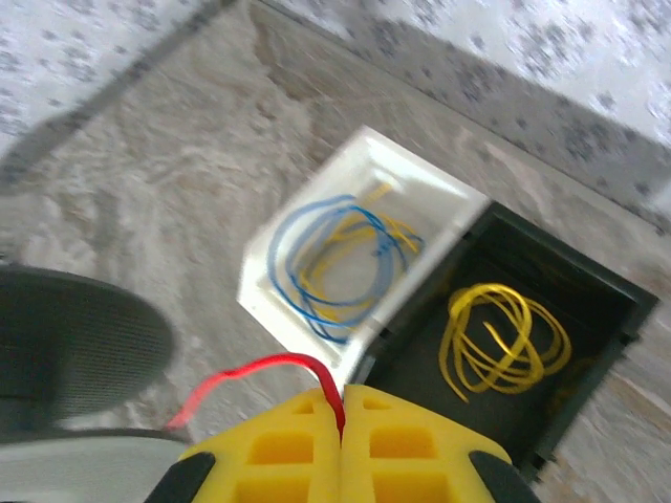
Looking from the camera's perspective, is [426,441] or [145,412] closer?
[426,441]

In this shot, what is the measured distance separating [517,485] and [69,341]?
20.9 centimetres

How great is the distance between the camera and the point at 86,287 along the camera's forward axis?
0.178 m

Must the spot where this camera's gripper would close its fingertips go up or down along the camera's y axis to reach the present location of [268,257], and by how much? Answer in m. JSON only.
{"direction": "up", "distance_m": 0.031}

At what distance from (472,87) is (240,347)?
1.096 ft

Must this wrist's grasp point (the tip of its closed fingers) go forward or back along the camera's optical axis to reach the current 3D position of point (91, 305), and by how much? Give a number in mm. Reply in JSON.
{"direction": "forward", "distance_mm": 91}

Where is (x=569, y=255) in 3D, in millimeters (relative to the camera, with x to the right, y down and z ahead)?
(153, 2, 266)

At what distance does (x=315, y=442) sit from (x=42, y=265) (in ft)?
1.687

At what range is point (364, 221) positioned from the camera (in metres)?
0.382

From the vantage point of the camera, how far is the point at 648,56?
0.261 meters

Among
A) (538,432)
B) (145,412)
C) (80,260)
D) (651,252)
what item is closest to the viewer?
(538,432)

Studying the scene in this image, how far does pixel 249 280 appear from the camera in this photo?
33.9 cm

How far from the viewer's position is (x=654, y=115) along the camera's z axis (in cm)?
28.5

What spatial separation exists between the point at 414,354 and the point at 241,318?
16.3 centimetres

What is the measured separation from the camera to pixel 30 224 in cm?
49.1

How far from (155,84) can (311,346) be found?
43.9cm

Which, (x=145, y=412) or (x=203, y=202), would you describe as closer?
(x=145, y=412)

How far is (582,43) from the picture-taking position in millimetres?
286

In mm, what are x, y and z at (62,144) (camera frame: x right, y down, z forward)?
(-364, -143, 538)

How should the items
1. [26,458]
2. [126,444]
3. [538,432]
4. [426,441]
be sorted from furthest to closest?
[538,432] > [126,444] > [26,458] > [426,441]

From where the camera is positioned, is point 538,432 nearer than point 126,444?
No

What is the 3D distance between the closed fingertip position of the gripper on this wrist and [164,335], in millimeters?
167

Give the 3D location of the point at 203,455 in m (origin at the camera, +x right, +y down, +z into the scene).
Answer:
(-0.021, 0.032, 0.063)

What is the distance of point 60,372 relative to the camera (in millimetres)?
206

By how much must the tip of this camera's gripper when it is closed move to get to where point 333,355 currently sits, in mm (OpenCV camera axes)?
(-3, 43, 217)

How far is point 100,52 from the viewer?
1.837 ft

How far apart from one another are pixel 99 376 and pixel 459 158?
34.9 centimetres
